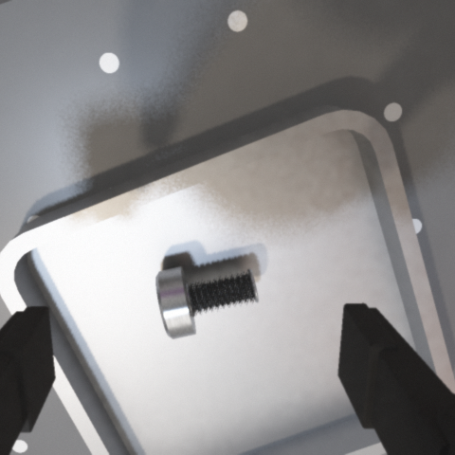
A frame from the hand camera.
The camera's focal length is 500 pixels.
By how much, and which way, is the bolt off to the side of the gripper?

Roughly 0.1 centimeters to the left for the bolt.

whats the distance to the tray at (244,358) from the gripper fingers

Around 12.2 centimeters to the tray.

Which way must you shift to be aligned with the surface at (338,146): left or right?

Looks like right.

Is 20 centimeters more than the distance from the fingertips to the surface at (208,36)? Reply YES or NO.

YES

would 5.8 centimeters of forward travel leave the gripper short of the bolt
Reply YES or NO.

YES

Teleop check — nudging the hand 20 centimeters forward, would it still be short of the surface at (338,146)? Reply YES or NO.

NO

